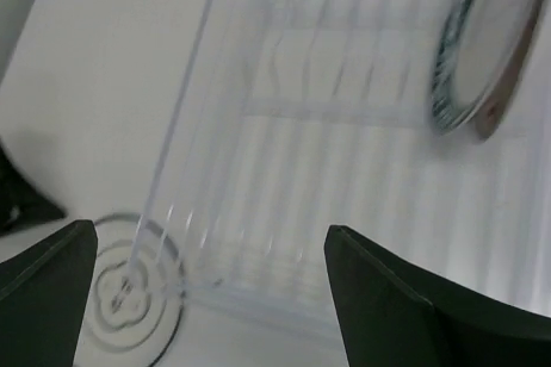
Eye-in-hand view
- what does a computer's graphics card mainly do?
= it handles the work of drawing images and video for the screen.
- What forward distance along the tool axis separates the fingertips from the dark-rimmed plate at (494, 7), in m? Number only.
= 0.234
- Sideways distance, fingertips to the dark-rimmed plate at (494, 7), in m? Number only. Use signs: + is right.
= +0.212
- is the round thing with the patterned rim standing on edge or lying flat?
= it's standing on its edge, leaning a little.
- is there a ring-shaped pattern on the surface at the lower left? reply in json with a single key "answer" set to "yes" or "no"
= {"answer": "yes"}
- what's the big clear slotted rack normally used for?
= holding dishes while they dry
